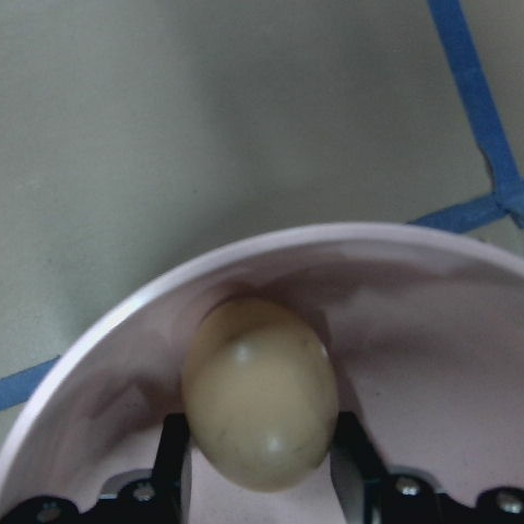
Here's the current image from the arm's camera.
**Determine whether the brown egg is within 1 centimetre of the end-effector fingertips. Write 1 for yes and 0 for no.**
0

